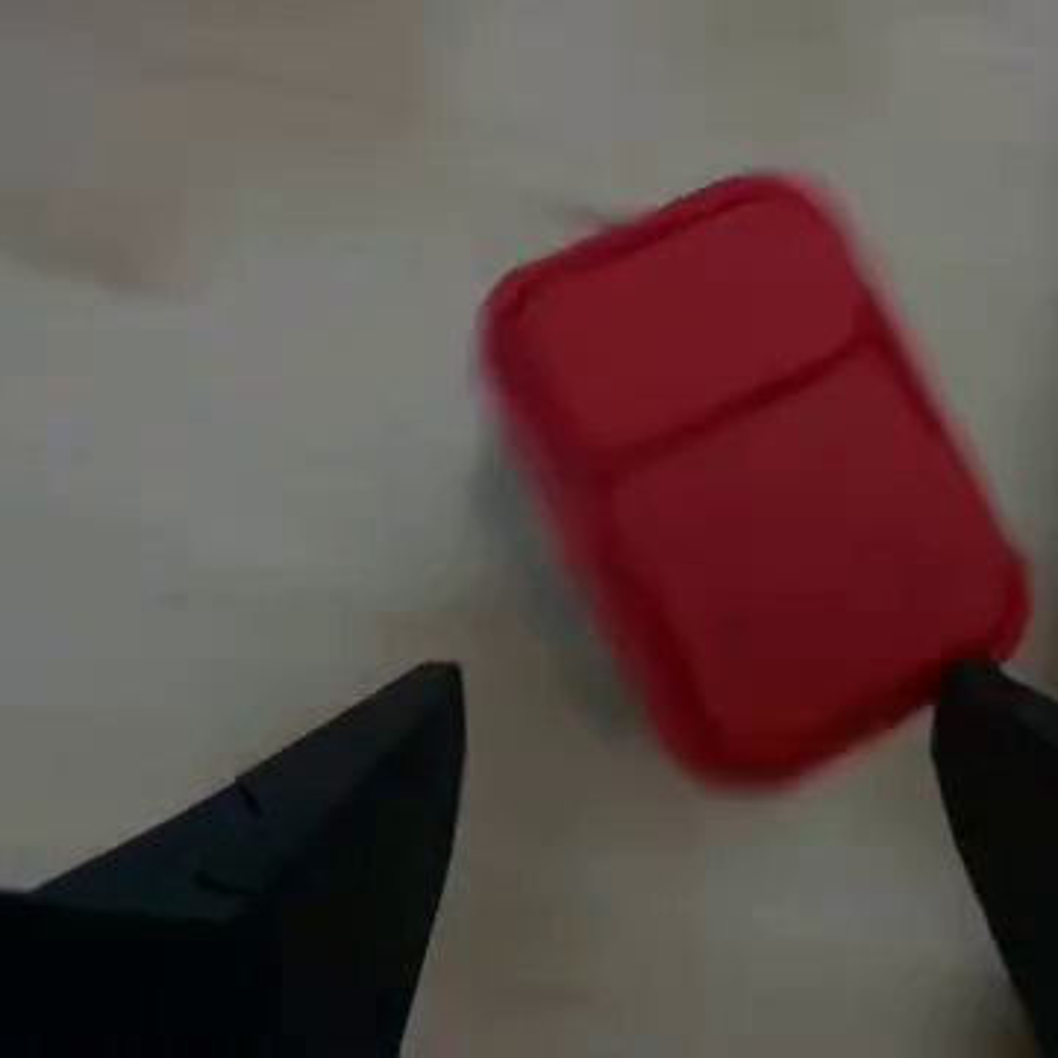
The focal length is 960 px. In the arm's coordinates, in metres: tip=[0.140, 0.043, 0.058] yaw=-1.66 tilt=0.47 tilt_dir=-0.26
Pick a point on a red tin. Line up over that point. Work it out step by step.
Red tin: at (745, 468)
Going straight down, the gripper lands at: (706, 691)
Error right in the picture ≈ 0.005 m
Error up in the picture ≈ 0.027 m
Picture right, in the arm's axes = (cos(yaw), sin(yaw)) = (cos(-1.66), sin(-1.66)) = (-0.089, -0.996)
Picture up, in the arm's axes = (-sin(yaw), cos(yaw)) = (0.996, -0.089)
Move = error right · picture right + error up · picture up = 0.005 · (-0.089, -0.996) + 0.027 · (0.996, -0.089) = (0.026, -0.007) m
Target = tip + move = (0.140, 0.043) + (0.026, -0.007) = (0.166, 0.036) m
Length of the move = √(0.026² + (-0.007)²) = 0.027 m
Lined up before moving (within 0.02 m)? 0.027 ≥ 0.02, so no
